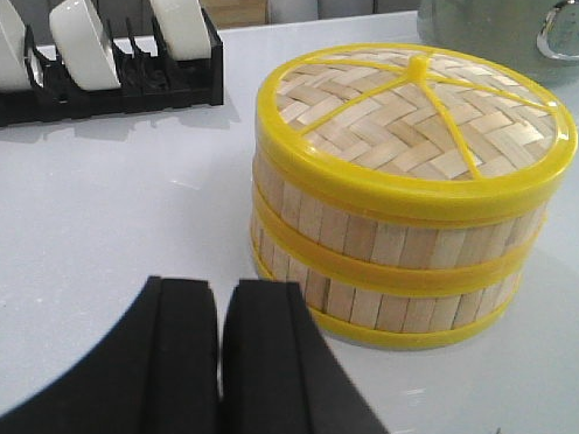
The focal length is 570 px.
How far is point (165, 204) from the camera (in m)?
0.549
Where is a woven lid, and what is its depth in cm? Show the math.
Location: (403, 133)
Endpoints: (258, 110), (571, 158)
Apparent size = √((571 − 258)² + (158 − 110)²) = 317 px
Real size ≈ 20.3 cm
Distance = focal length × real size / apparent size = 570 × 20.3 / 317 = 36.5 cm
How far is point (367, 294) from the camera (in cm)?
39.1
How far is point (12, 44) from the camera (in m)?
0.625
